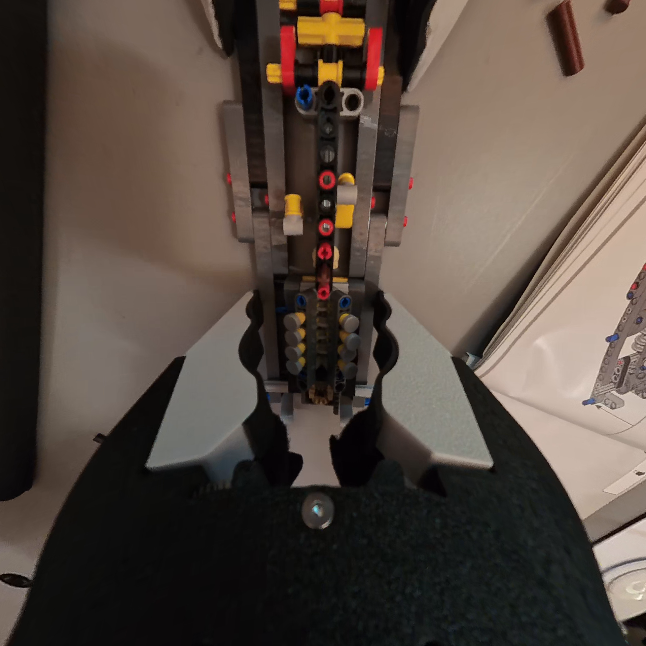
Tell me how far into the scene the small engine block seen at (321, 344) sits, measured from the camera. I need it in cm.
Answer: 14.3cm
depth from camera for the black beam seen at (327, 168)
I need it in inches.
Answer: 3.9in
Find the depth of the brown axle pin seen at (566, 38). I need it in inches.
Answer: 4.0in
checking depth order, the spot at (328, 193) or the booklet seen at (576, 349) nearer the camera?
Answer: the spot at (328, 193)
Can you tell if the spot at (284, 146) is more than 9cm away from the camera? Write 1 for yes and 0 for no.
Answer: 1
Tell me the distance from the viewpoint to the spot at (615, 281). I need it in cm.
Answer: 13.8cm
